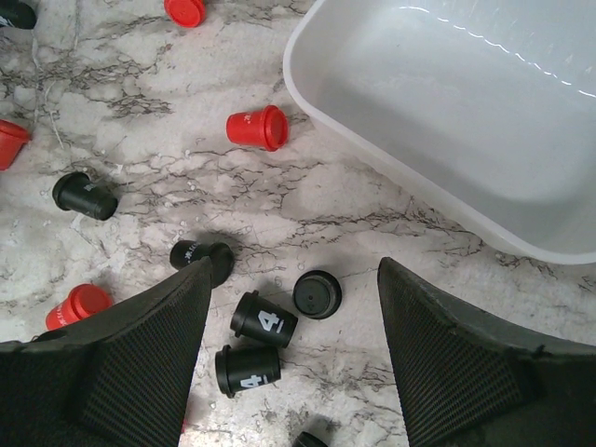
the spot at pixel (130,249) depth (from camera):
32 cm
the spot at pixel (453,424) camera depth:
8 cm
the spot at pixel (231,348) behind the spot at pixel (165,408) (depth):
17 cm
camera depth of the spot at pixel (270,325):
26 cm
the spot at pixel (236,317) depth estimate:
26 cm
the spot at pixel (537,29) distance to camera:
26 cm
